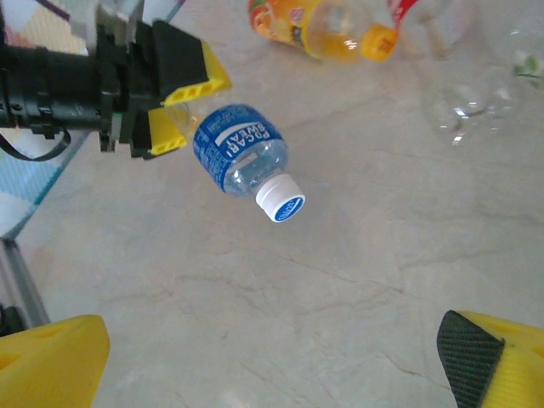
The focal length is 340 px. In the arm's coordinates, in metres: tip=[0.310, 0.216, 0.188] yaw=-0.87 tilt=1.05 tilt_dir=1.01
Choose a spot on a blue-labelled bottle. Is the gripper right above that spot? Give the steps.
Blue-labelled bottle: pixel (243, 152)
Where the gripper would land: (393, 367)
Gap right in the image ≈ -0.056 m
Gap up in the image ≈ 0.129 m
Image right, in the arm's axes = (cos(yaw), sin(yaw)) = (cos(-0.87), sin(-0.87)) = (0.645, -0.764)
Image up, in the arm's axes = (-sin(yaw), cos(yaw)) = (0.764, 0.645)
Move = gap right × image right + gap up × image up = -0.056 × (0.645, -0.764) + 0.129 × (0.764, 0.645) = (0.062, 0.126) m
Target = tip + move = (0.310, 0.216) + (0.062, 0.126) = (0.372, 0.342) m
Length of the move = √(0.062² + 0.126²) = 0.140 m
Lined up (within 0.02 m)? 0.140 ≥ 0.02, so no
